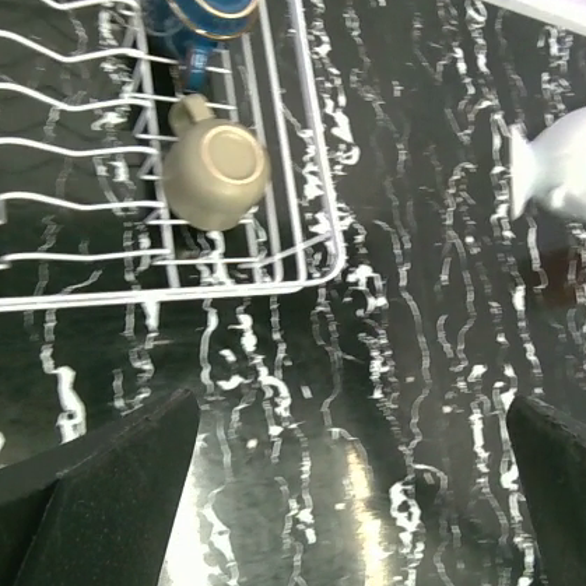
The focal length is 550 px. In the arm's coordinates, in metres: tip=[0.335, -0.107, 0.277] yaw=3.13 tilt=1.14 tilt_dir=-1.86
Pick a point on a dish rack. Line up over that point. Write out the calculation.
Dish rack: at (39, 211)
Spot straight below the gripper: (156, 428)
Offset right in the picture ≈ -0.086 m
Offset up in the picture ≈ 0.138 m
Picture right, in the arm's axes = (cos(yaw), sin(yaw)) = (cos(3.13), sin(3.13)) = (-1.000, 0.012)
Picture up, in the arm's axes = (-sin(yaw), cos(yaw)) = (-0.012, -1.000)
Move = offset right * picture right + offset up * picture up = -0.086 * (-1.000, 0.012) + 0.138 * (-0.012, -1.000) = (0.084, -0.139) m
Goal = tip + move = (0.335, -0.107) + (0.084, -0.139) = (0.419, -0.246) m
Length of the move = sqrt(0.084^2 + (-0.139)^2) = 0.162 m
Already lined up (within 0.02 m)? 0.162 >= 0.02, so no
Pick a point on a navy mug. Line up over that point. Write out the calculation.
Navy mug: at (192, 24)
Spot straight below the gripper: (156, 428)
Offset right in the picture ≈ -0.016 m (as if seen from straight overhead; perspective puts the point's pixel right of the landing spot)
Offset up in the picture ≈ 0.249 m
Picture right, in the arm's axes = (cos(yaw), sin(yaw)) = (cos(3.13), sin(3.13)) = (-1.000, 0.012)
Picture up, in the arm's axes = (-sin(yaw), cos(yaw)) = (-0.012, -1.000)
Move = offset right * picture right + offset up * picture up = -0.016 * (-1.000, 0.012) + 0.249 * (-0.012, -1.000) = (0.013, -0.249) m
Goal = tip + move = (0.335, -0.107) + (0.013, -0.249) = (0.348, -0.356) m
Length of the move = sqrt(0.013^2 + (-0.249)^2) = 0.249 m
Already lined up (within 0.02 m)? 0.249 >= 0.02, so no
